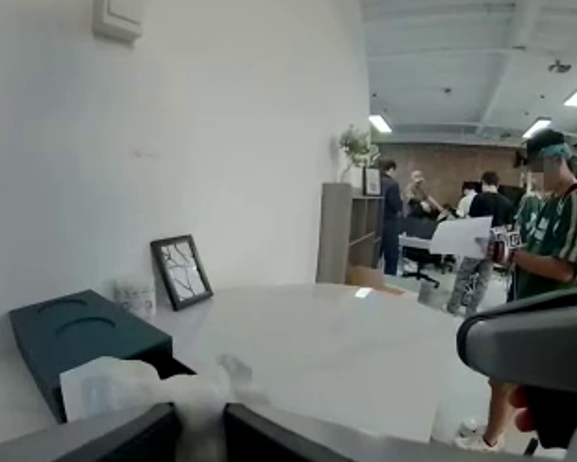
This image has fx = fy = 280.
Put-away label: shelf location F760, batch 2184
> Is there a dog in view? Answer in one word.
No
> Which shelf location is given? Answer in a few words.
Shelf location F760
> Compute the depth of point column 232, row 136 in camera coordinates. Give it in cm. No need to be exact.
73 centimeters
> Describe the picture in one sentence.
A gripper is over a glossy white table with a dark box and a small framed item on it, while several people stand in the room behind.
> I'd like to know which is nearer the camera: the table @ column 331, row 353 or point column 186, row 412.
point column 186, row 412
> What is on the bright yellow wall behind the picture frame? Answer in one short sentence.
The wall behind the frame is white, not yellow, with a pale box-like fixture near the top.
